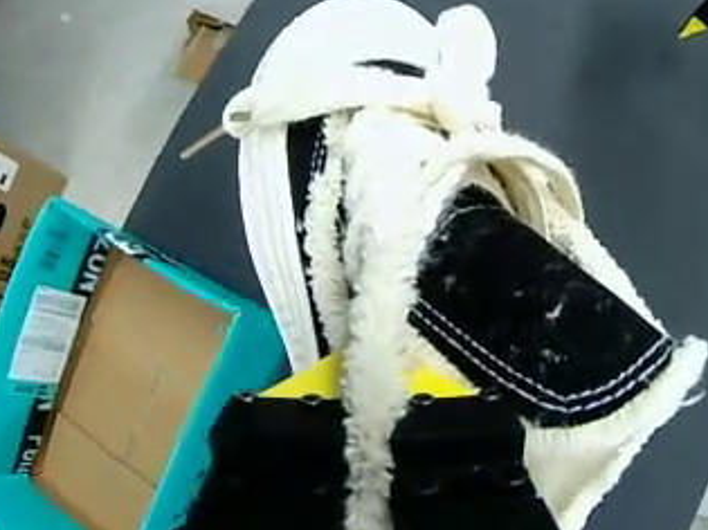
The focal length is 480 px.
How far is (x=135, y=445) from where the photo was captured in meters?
0.454

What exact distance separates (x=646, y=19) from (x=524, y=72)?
0.201 m

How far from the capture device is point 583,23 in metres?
0.467

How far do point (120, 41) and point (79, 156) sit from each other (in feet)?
1.660

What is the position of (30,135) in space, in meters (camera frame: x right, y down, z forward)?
(-1.326, -0.459, 1.554)

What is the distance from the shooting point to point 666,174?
0.419 m

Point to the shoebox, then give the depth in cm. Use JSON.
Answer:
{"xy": [10, 380], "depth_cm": 38.1}

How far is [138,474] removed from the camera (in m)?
0.447

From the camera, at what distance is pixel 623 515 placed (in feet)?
1.198

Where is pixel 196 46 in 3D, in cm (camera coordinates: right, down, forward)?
(-40.3, -53.5, 105.3)

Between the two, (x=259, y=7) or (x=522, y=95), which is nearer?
(x=522, y=95)

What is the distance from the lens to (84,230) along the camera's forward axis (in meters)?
0.421

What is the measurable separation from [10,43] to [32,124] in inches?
27.10

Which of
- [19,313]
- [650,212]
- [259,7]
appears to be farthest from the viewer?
[259,7]

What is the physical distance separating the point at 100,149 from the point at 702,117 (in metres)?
1.690

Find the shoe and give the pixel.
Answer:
(389, 194)

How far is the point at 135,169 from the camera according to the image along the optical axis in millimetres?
1426

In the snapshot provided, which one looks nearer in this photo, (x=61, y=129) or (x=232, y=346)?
(x=232, y=346)

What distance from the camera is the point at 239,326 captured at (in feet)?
1.063
